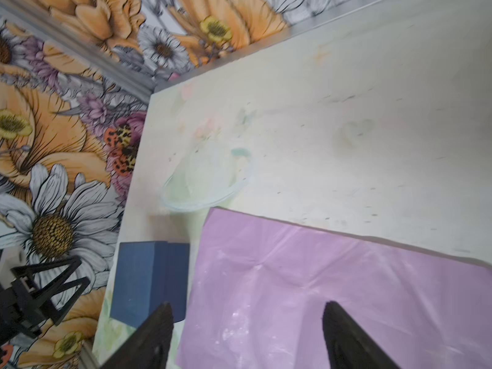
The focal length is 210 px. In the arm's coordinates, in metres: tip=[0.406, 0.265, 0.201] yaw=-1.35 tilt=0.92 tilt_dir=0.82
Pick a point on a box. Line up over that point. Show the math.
Box: pixel (146, 281)
Spot straight below the gripper: (342, 276)
Error right in the picture ~ -0.284 m
Error up in the picture ~ -0.016 m
Picture right, in the arm's axes = (cos(yaw), sin(yaw)) = (cos(-1.35), sin(-1.35)) = (0.219, -0.976)
Picture up, in the arm's axes = (-sin(yaw), cos(yaw)) = (0.976, 0.219)
Move = error right * picture right + error up * picture up = -0.284 * (0.219, -0.976) + (-0.016) * (0.976, 0.219) = (-0.078, 0.274) m
New position = tip + move = (0.406, 0.265) + (-0.078, 0.274) = (0.328, 0.539) m
Distance to move = sqrt((-0.078)**2 + 0.274**2) = 0.285 m
Lined up already (within 0.02 m)? 0.285 >= 0.02, so no
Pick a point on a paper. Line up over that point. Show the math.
Paper: pixel (357, 304)
Spot straight below the gripper: (342, 276)
Error right in the picture ~ 0.013 m
Error up in the picture ~ -0.026 m
Picture right, in the arm's axes = (cos(yaw), sin(yaw)) = (cos(-1.35), sin(-1.35)) = (0.219, -0.976)
Picture up, in the arm's axes = (-sin(yaw), cos(yaw)) = (0.976, 0.219)
Move = error right * picture right + error up * picture up = 0.013 * (0.219, -0.976) + (-0.026) * (0.976, 0.219) = (-0.023, -0.018) m
New position = tip + move = (0.406, 0.265) + (-0.023, -0.018) = (0.383, 0.247) m
Distance to move = sqrt((-0.023)**2 + (-0.018)**2) = 0.029 m
Lined up already (within 0.02 m)? 0.029 >= 0.02, so no
